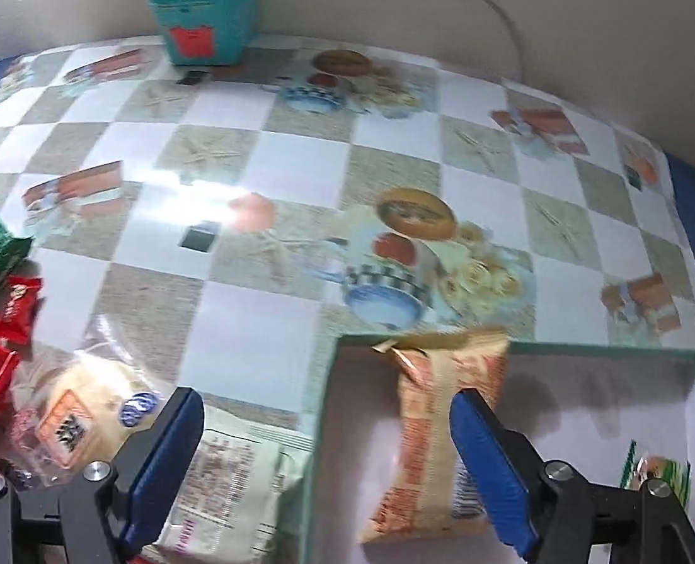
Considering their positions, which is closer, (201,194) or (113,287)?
(113,287)

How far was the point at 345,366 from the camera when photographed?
0.623ft

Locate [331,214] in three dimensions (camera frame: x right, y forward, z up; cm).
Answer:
(-1.0, 23.7, 4.2)

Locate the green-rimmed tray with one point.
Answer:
[319,457]

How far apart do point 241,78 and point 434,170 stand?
18.2 centimetres

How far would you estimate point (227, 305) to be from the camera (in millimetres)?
204

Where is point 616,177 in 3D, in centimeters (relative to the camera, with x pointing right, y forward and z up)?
(26.1, 29.9, 10.1)

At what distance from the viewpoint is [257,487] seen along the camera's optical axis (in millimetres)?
150

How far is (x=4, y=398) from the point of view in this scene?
142 mm

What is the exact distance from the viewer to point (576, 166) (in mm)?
294

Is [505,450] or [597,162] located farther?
[597,162]

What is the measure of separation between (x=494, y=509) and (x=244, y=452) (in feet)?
0.390

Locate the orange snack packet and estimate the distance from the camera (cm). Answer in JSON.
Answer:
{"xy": [428, 438], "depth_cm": 14.6}

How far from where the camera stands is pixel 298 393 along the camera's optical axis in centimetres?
18.8

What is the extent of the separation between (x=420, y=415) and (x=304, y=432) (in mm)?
63

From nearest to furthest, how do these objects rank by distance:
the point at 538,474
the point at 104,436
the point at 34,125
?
the point at 538,474
the point at 104,436
the point at 34,125

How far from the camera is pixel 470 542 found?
0.526ft

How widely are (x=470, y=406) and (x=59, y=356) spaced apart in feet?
0.704

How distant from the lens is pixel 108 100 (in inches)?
10.66
